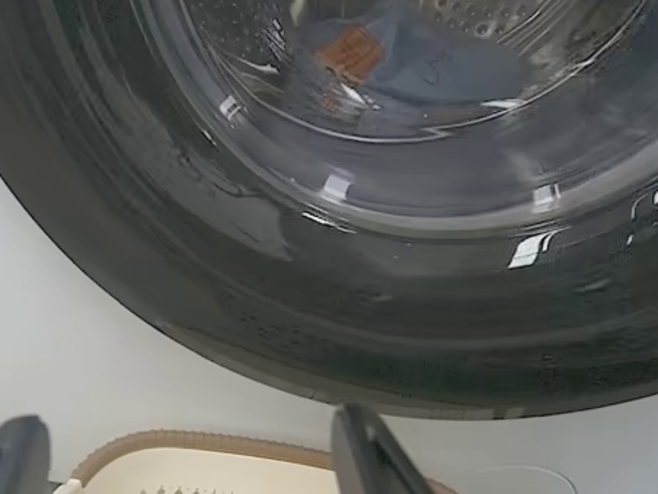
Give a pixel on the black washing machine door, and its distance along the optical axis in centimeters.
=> (184, 230), 36 cm
